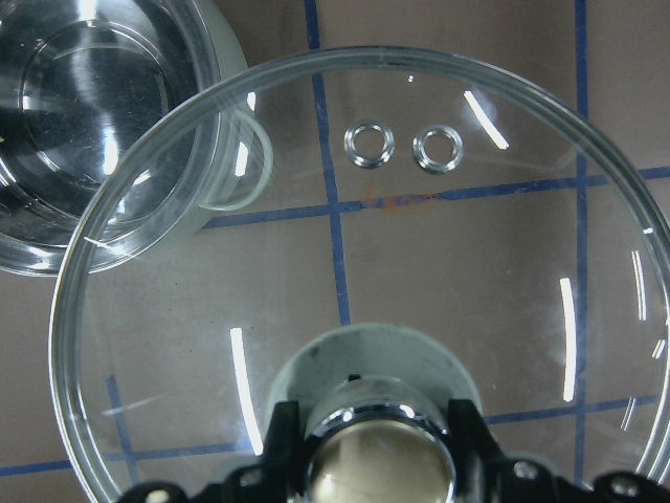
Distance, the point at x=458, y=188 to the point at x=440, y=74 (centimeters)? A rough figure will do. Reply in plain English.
Straight line: 29 cm.

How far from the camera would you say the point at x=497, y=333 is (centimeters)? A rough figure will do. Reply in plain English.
I'd say 48 cm.

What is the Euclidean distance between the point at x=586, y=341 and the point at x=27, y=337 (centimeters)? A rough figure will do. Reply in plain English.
Looks like 56 cm.

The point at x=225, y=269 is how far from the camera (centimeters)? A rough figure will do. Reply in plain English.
About 47 cm from the camera.

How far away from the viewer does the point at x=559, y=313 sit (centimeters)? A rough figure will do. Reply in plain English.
48 cm or so.

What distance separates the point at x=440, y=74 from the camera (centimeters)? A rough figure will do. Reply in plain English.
Approximately 18 cm.

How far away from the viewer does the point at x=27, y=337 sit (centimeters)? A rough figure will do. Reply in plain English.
It's about 48 cm away.

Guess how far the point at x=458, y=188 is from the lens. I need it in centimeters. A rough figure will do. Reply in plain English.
About 46 cm from the camera.

